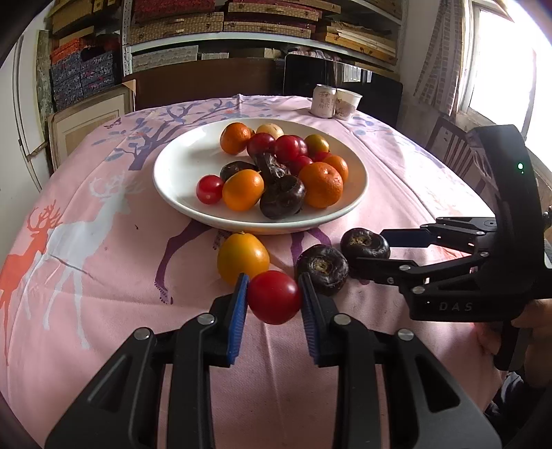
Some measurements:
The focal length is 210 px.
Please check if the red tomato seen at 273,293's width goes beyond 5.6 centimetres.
Nope

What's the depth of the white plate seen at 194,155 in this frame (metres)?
0.27 metres

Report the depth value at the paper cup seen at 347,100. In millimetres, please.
474 millimetres

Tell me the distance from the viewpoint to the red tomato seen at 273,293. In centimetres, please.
10 centimetres

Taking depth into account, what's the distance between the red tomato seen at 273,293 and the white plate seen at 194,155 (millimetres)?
237 millimetres

